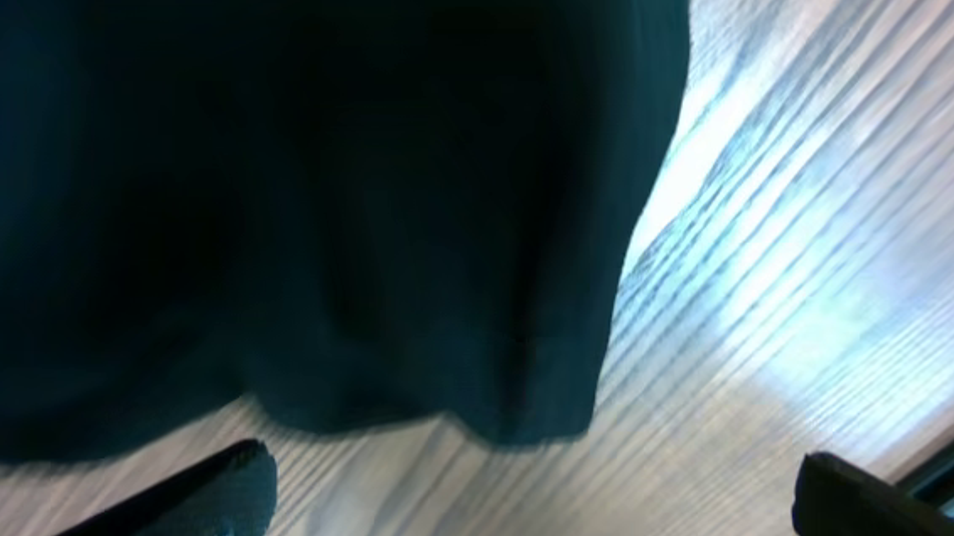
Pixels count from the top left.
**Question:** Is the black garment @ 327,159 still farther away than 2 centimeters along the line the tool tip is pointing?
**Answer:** yes

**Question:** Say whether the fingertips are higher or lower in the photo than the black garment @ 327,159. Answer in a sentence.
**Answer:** The fingertips are lower in the photo.

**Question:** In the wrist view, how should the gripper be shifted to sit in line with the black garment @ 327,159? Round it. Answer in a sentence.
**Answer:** The sideways and vertical offset from the gripper's axis to the black garment @ 327,159 is 4 centimeters left and 4 centimeters up.

